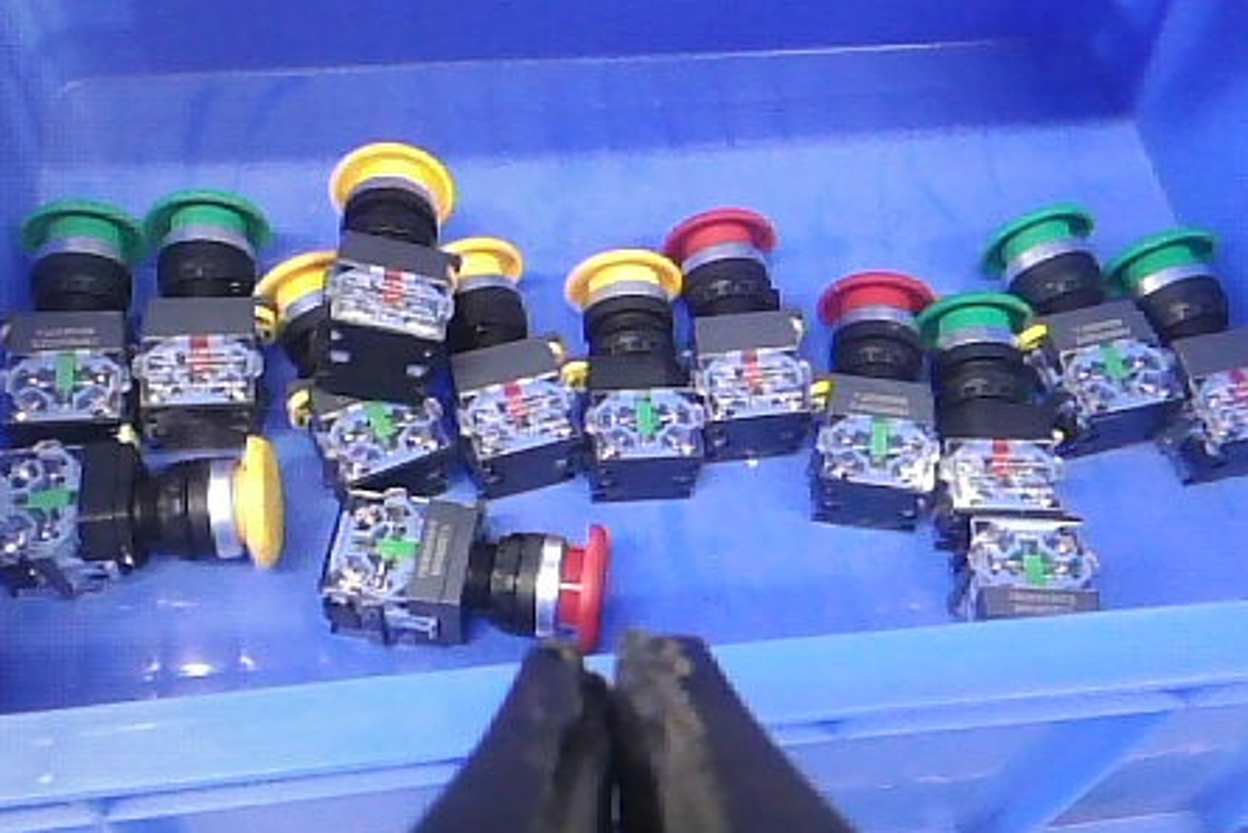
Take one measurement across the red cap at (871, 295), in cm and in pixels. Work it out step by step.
Real span ≈ 3.4 cm
Edge pixels: (821, 301), (929, 289)
Apparent span = √((929 - 821)² + (301 - 289)²) = 109 px
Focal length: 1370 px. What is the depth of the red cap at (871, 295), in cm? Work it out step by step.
Distance from the camera = focal length · real span / apparent span = 1370 · 3.4 / 109 = 42.7 cm
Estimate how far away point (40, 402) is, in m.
0.395
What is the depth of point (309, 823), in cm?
27.1
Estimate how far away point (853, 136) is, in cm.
51.3
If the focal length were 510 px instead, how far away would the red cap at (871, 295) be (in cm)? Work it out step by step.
Distance from the camera = focal length · real span / apparent span = 510 · 3.4 / 109 = 15.9 cm
